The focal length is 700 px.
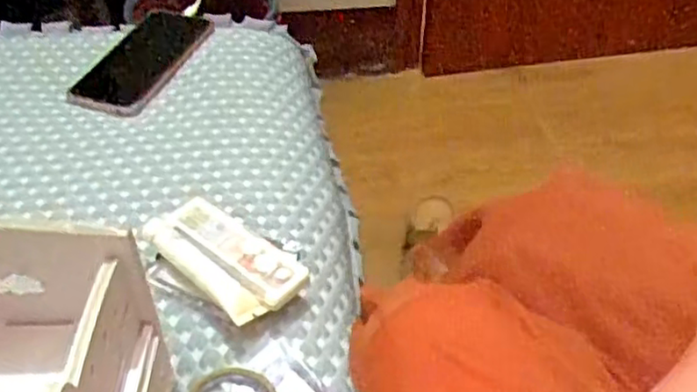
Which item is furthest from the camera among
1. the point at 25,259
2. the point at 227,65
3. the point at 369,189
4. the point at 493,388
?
the point at 369,189

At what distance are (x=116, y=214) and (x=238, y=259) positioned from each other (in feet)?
0.391

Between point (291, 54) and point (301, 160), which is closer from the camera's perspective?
point (301, 160)

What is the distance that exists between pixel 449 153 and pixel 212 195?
3.184ft

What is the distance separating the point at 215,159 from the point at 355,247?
0.148 metres

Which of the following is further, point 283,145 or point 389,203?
point 389,203

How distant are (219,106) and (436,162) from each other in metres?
0.928

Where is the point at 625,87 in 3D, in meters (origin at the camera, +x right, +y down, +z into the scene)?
(0.491, -0.192, 1.232)

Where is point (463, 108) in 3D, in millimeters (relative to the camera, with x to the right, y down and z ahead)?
(256, -194, 1543)

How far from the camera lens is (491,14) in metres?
1.073

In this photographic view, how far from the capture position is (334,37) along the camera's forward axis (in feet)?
4.815

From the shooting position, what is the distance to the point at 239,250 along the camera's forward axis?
0.484 meters

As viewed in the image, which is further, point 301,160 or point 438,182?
point 438,182

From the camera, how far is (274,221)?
0.533 m

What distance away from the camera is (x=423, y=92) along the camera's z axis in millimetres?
1568

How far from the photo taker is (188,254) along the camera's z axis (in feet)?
1.566

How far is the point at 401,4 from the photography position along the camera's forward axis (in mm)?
1397

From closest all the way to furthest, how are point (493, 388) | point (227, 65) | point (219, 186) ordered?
point (493, 388), point (219, 186), point (227, 65)

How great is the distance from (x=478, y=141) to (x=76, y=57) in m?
1.017

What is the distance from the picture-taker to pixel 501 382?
401mm

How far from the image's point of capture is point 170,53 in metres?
0.707

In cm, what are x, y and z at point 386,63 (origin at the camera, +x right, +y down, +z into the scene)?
(8.4, -29.1, 153.4)

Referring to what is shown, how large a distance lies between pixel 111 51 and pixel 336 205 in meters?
0.298
